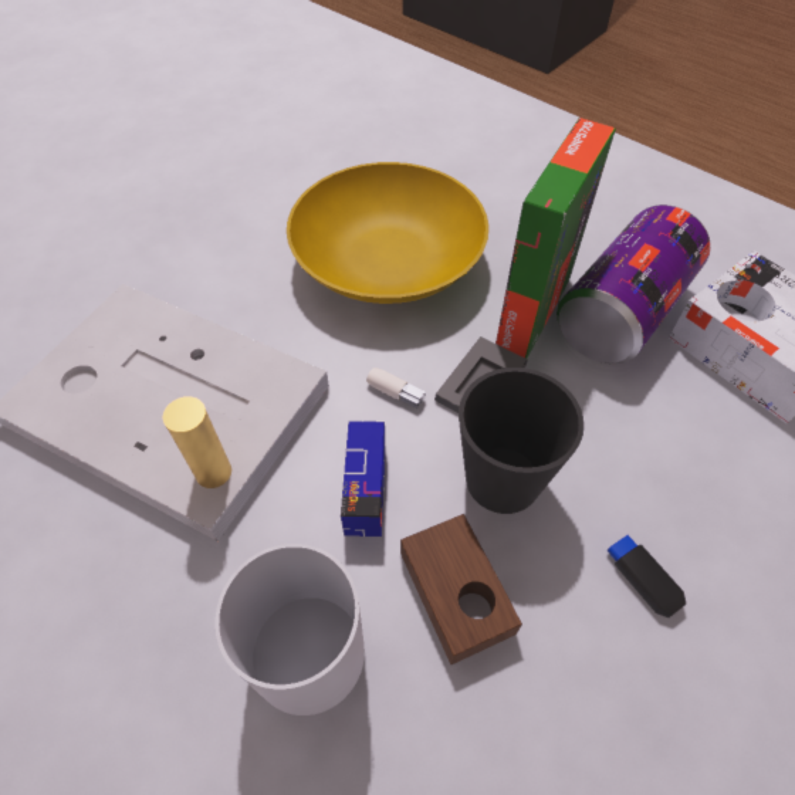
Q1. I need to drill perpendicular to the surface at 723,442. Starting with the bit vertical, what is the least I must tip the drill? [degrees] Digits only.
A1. 0

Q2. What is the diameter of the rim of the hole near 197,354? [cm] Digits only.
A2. 1

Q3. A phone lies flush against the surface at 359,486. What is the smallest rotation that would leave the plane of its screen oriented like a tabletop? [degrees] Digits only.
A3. 0

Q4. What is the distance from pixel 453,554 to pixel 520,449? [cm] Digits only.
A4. 9

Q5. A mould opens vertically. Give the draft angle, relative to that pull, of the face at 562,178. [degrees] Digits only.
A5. 90

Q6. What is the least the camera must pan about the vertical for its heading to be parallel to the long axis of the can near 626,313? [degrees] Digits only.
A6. 39

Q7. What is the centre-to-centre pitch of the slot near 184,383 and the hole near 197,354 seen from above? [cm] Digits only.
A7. 3

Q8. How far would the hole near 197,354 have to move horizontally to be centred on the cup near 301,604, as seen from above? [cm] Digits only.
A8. 22

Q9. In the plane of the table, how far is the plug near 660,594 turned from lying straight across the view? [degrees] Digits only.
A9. 57

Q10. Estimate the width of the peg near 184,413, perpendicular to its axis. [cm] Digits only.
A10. 2

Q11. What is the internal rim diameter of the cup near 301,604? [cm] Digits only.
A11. 6

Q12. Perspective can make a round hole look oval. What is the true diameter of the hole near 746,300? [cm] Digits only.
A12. 4

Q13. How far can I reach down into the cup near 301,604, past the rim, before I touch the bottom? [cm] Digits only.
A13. 8

